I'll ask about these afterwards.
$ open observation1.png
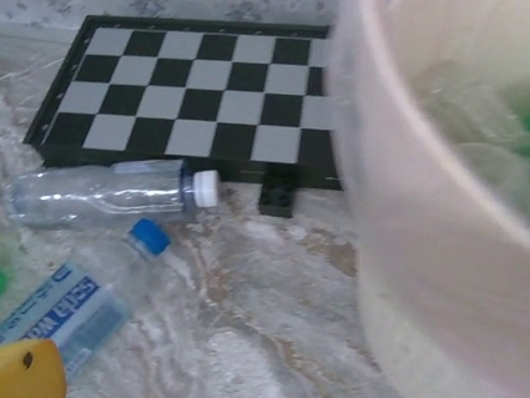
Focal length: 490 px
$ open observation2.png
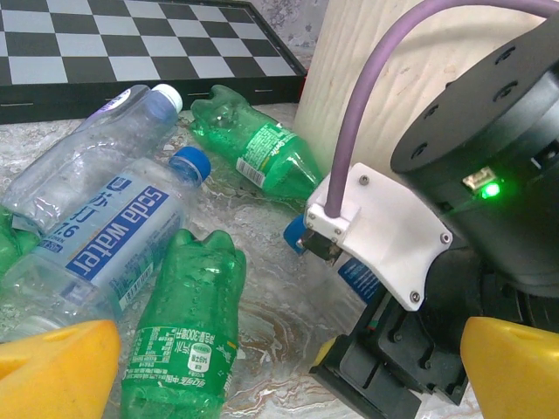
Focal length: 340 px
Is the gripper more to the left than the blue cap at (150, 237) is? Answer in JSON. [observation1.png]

{"estimate": false}

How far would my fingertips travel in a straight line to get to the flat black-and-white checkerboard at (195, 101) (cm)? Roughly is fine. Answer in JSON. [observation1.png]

{"estimate_cm": 41}

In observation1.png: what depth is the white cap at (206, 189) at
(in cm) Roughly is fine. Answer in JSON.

{"estimate_cm": 42}

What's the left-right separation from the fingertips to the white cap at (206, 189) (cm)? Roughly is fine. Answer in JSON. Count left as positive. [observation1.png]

{"left_cm": 8}

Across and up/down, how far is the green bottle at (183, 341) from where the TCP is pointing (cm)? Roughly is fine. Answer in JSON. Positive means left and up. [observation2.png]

{"left_cm": 5, "up_cm": -7}

